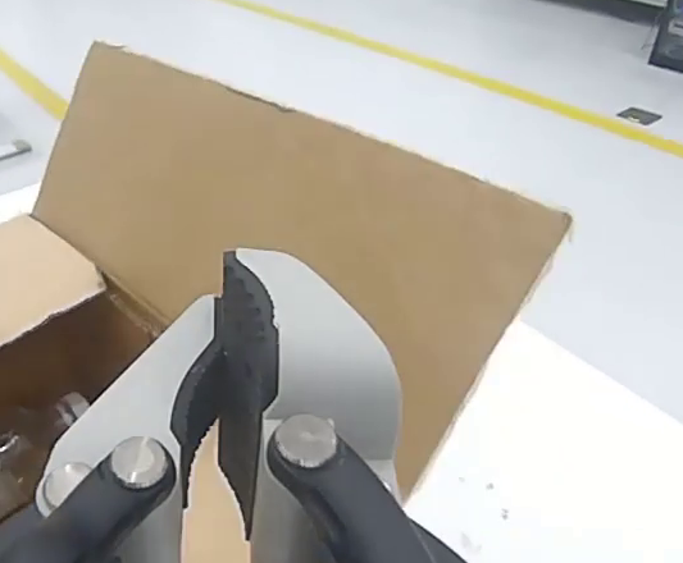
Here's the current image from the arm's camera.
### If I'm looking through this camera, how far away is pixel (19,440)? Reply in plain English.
Roughly 36.5 cm.

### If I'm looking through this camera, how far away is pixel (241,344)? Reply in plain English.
Roughly 11.0 cm.

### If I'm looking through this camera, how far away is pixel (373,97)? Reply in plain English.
Roughly 247.5 cm.

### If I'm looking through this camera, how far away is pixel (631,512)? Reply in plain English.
Roughly 41.3 cm.

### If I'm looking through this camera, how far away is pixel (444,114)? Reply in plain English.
Roughly 236.3 cm.

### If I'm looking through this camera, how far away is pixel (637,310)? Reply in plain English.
Roughly 154.7 cm.

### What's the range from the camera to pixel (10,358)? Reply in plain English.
That's 36.7 cm.

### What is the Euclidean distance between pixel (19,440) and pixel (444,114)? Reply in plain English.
The distance is about 219.1 cm.

